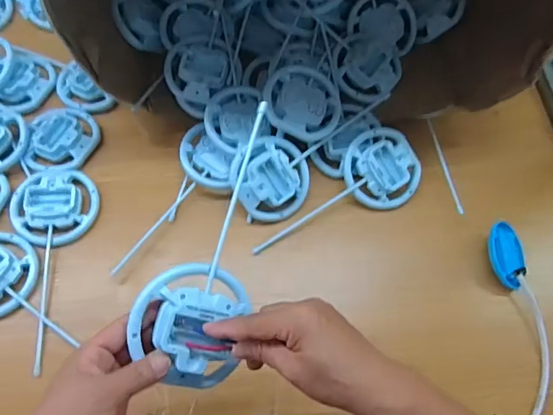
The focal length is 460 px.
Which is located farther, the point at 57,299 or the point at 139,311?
the point at 57,299

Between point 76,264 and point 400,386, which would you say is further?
point 76,264

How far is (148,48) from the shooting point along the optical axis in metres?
0.659

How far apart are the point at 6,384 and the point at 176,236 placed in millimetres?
261

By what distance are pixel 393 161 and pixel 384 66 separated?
144mm

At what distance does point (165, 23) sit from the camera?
66.5cm

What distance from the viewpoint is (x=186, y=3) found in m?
0.673

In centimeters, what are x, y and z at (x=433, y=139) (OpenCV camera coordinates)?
(21.6, -9.3, 63.9)

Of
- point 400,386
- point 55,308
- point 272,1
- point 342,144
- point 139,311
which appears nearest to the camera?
point 400,386

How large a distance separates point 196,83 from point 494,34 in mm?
397

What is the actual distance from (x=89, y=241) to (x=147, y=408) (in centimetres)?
21.9

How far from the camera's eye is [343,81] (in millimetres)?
642

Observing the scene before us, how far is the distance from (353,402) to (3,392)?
17.61 inches

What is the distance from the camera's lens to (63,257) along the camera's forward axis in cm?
57.9

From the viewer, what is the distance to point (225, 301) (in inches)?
15.45

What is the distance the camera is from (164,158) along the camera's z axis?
0.643m

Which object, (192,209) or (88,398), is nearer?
(88,398)

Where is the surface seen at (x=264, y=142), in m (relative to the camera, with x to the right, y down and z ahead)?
(-0.015, -0.083, 0.587)

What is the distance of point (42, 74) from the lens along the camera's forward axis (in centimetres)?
68.3

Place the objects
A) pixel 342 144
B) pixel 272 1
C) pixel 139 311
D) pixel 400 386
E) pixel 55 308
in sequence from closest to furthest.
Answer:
pixel 400 386
pixel 139 311
pixel 55 308
pixel 342 144
pixel 272 1

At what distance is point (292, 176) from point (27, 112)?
0.395 metres

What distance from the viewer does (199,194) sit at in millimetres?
613

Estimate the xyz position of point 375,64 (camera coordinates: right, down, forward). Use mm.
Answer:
(136, -196, 637)
